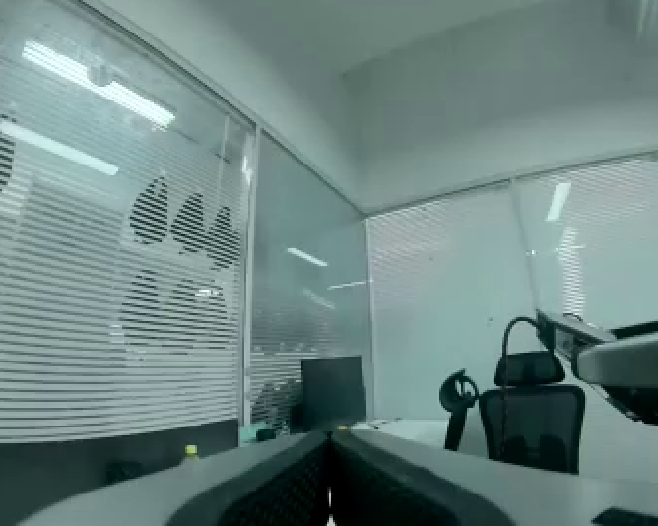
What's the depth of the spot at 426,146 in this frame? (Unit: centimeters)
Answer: 220.6 cm.
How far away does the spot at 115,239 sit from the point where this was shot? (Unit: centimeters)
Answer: 78.4 cm.
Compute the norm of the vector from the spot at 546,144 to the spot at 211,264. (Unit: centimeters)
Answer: 226.9 cm.
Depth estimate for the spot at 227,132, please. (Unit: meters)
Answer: 1.259 m.
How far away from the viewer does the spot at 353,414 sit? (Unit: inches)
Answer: 56.2 in.
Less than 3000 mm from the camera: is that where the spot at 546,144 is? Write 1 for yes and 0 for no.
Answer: 1
